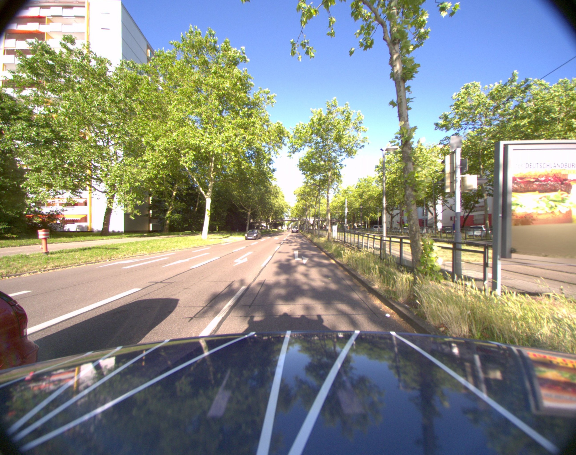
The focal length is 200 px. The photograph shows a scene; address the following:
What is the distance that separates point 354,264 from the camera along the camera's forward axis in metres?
6.97

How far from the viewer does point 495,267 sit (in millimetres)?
3278

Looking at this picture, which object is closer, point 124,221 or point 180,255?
point 180,255

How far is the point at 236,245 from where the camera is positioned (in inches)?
787

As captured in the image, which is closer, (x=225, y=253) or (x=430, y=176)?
(x=430, y=176)

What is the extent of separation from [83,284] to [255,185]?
2250 cm

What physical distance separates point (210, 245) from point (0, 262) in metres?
12.0

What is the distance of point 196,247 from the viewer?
17535 millimetres

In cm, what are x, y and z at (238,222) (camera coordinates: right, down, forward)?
(-1419, -202, 5654)

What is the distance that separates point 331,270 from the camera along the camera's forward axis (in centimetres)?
765

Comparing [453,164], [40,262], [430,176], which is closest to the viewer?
[430,176]

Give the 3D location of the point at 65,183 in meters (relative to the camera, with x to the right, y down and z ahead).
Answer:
(-15.69, -3.22, 14.21)

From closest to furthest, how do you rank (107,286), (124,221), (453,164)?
(453,164)
(107,286)
(124,221)

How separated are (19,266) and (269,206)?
44.3 meters

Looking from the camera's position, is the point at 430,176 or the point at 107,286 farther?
the point at 107,286

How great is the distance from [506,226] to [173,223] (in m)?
38.4

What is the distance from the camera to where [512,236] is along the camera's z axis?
3153mm

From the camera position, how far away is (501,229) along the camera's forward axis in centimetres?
321

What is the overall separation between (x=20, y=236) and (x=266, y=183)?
68.9 ft

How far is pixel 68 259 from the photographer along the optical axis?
32.3 feet

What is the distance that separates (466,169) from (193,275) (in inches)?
365

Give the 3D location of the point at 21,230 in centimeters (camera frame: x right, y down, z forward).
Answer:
(-1923, 3, 1451)

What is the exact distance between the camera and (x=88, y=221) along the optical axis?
35669mm
